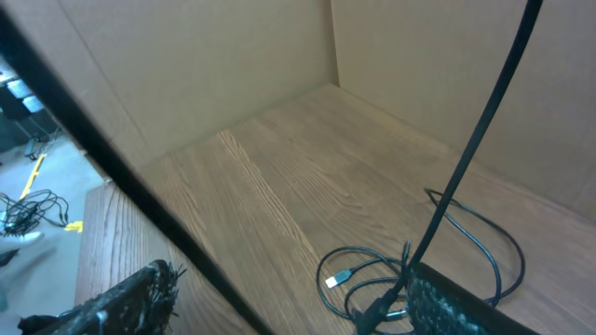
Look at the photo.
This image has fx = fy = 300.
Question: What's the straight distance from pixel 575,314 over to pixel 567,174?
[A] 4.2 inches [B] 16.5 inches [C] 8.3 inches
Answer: C

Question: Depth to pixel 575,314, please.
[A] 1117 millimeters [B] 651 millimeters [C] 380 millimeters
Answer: C

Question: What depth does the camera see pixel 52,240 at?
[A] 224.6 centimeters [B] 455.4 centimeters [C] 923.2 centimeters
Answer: A

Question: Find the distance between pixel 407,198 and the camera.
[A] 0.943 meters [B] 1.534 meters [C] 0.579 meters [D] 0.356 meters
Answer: C

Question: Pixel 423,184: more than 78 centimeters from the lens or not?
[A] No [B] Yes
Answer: A

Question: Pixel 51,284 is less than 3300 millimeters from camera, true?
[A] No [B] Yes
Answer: B

